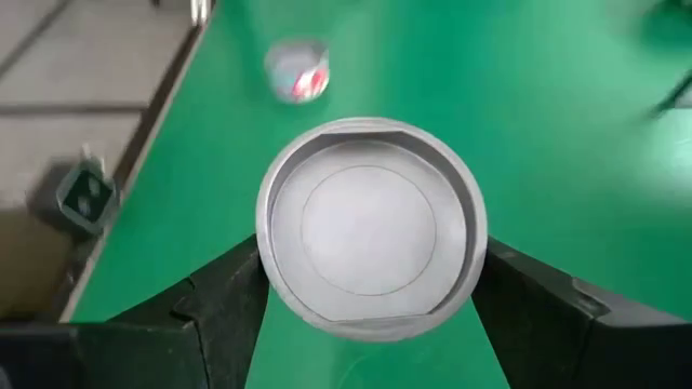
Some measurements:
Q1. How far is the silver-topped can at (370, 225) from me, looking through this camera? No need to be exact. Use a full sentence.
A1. The distance between the camera and the silver-topped can at (370, 225) comes out to 10 cm.

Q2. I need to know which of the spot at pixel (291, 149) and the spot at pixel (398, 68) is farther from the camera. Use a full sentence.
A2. Between the spot at pixel (291, 149) and the spot at pixel (398, 68), the more distant from the lens is the spot at pixel (398, 68).

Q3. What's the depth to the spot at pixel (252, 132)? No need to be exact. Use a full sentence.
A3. Seen from the camera, the spot at pixel (252, 132) lies at a depth of 34 cm.

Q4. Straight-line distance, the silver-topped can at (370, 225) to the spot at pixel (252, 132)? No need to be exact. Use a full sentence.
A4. Going straight from the silver-topped can at (370, 225) to the spot at pixel (252, 132) covers 27 cm.

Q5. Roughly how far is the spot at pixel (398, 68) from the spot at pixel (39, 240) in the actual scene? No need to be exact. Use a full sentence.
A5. The segment joining the spot at pixel (398, 68) and the spot at pixel (39, 240) has a length of 37 cm.

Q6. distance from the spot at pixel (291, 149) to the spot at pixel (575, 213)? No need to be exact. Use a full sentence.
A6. The segment joining the spot at pixel (291, 149) and the spot at pixel (575, 213) has a length of 26 cm.

